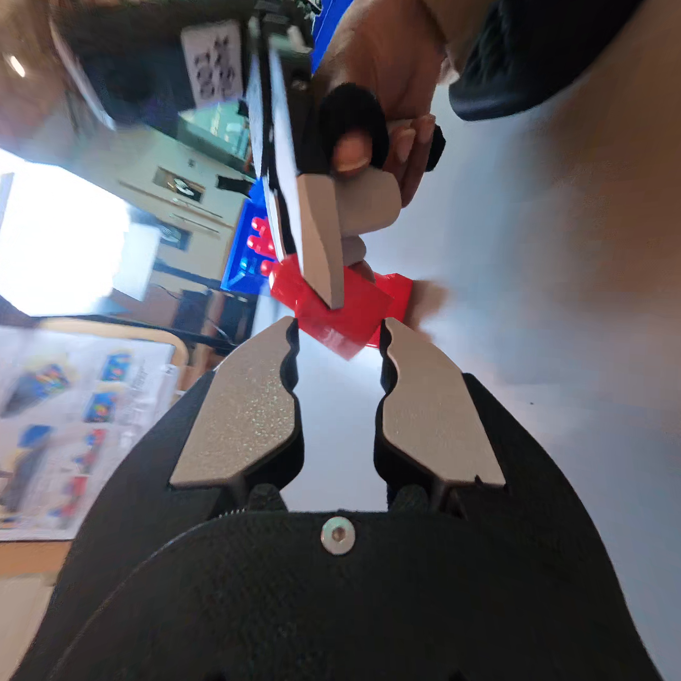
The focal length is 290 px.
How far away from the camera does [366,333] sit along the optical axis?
0.136 metres

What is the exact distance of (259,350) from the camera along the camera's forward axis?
0.337 ft

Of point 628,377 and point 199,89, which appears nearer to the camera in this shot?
point 628,377

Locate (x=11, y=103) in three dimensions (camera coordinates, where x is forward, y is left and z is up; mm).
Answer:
(3540, 4076, 2933)

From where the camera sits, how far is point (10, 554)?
0.348 metres

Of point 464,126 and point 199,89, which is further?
point 464,126

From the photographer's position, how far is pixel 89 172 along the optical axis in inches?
174.13

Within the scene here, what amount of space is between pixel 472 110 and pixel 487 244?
0.362ft

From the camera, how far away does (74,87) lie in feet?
13.015

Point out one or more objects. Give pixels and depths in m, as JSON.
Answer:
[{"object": "red block", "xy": [342, 313], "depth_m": 0.133}]

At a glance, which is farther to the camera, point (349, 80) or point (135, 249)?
point (135, 249)

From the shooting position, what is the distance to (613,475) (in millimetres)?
110

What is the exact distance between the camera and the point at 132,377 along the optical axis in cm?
46.1

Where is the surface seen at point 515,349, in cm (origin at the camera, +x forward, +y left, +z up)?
(15.3, -9.4, -0.5)

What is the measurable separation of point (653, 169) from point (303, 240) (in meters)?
0.152

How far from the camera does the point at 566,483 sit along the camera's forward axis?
0.204 feet

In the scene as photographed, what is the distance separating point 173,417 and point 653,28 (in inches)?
10.17

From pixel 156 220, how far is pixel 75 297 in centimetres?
23.2
